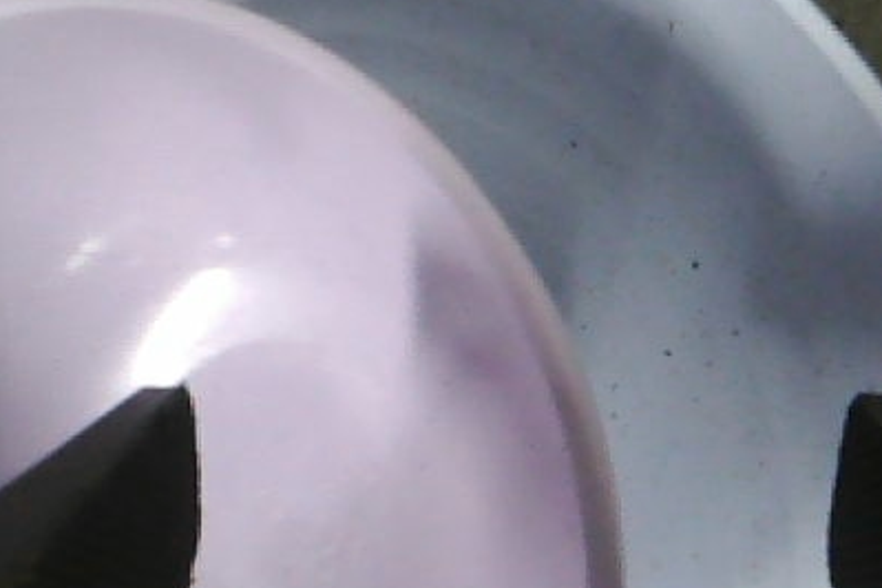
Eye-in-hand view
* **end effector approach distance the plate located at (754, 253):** 0.032 metres
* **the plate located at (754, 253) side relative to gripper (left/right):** right
